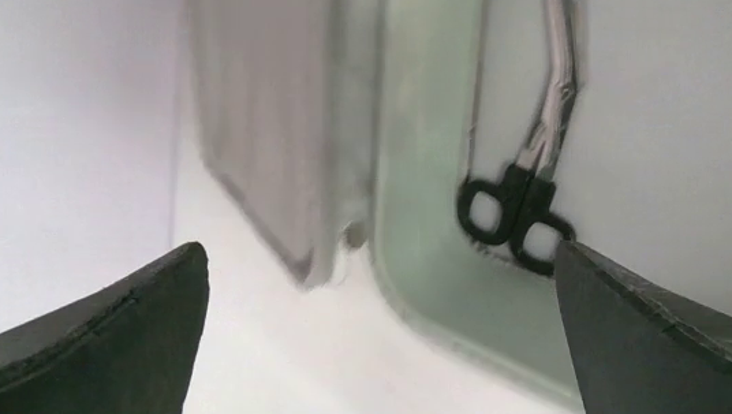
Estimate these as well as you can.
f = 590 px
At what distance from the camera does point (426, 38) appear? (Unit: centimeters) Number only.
23.9
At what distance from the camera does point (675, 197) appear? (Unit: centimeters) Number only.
24.4
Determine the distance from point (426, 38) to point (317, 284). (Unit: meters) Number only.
0.121
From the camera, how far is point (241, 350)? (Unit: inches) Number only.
20.0
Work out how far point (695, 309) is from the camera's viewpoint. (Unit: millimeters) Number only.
97
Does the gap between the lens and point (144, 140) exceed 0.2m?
yes
